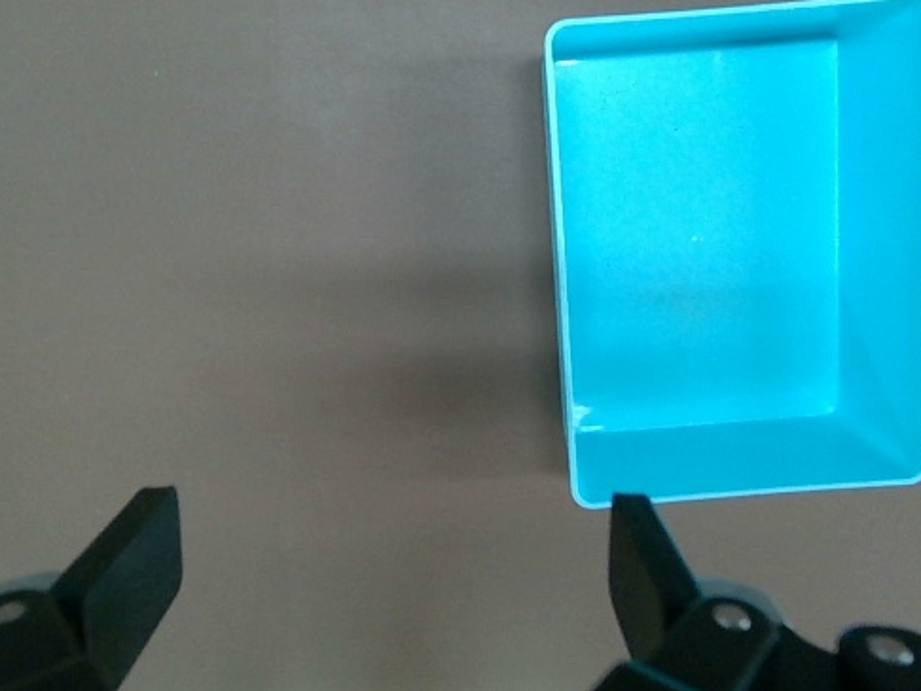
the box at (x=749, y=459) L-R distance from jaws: Right 231 millimeters.
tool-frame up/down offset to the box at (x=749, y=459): Down 137 millimeters.
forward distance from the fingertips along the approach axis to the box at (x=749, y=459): 350 millimeters.
